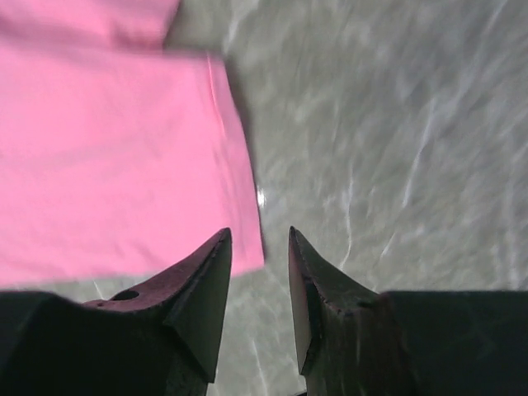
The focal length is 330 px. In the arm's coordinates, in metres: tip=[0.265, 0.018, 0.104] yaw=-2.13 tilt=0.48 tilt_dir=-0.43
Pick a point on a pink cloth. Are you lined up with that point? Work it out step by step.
Pink cloth: at (125, 168)
Going straight down, the gripper lands at: (274, 168)
Gap right in the image: about -0.115 m
Gap up in the image: about -0.001 m
Image right, in the arm's axes = (cos(yaw), sin(yaw)) = (cos(-2.13), sin(-2.13)) = (-0.531, -0.848)
Image up, in the arm's axes = (-sin(yaw), cos(yaw)) = (0.848, -0.531)
Move = gap right * image right + gap up * image up = -0.115 * (-0.531, -0.848) + (-0.001) * (0.848, -0.531) = (0.060, 0.098) m
Goal = tip + move = (0.265, 0.018) + (0.060, 0.098) = (0.325, 0.116) m
Length of the move = sqrt(0.060^2 + 0.098^2) = 0.115 m
Lined up (within 0.02 m)? 0.115 >= 0.02, so no
